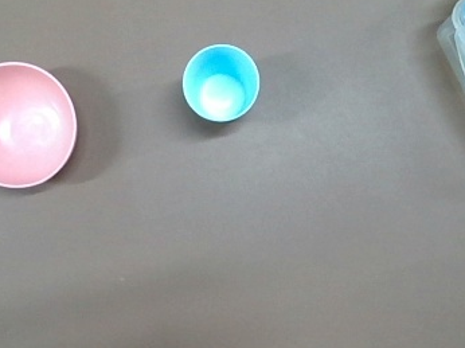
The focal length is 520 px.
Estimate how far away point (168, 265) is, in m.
0.616
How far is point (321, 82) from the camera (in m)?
0.590
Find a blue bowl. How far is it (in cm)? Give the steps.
Location: (222, 77)
Endpoints: (221, 45), (221, 121)
Size in the image = 121 - 45 = 76 px
Physical size ≈ 8.2 cm
Distance = focal length × physical size / size in the image = 520 × 8.2 / 76 = 56.1 cm
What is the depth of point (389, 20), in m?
0.580
